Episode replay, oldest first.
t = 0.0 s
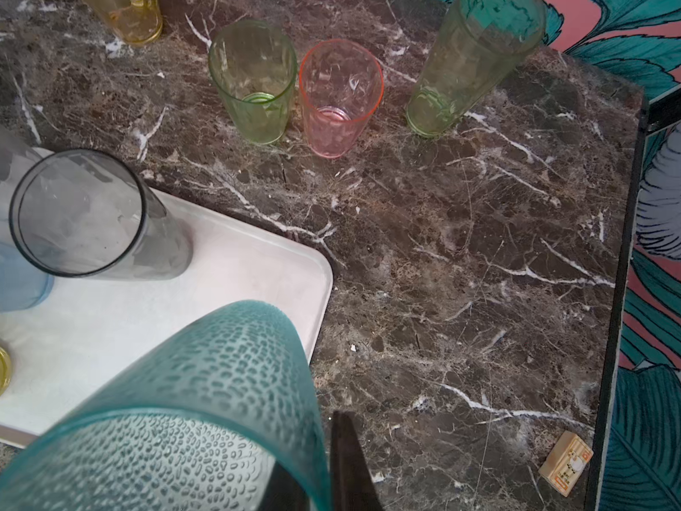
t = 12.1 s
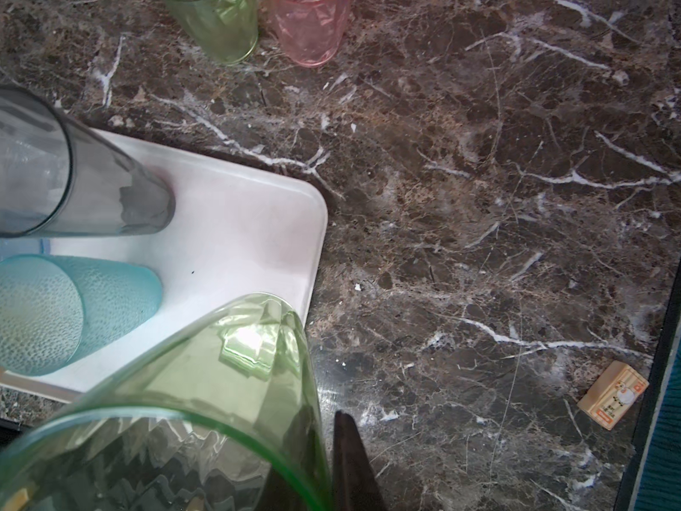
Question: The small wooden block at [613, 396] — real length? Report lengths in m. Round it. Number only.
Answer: 0.06

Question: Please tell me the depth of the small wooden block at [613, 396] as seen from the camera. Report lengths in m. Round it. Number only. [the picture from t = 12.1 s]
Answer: 0.29

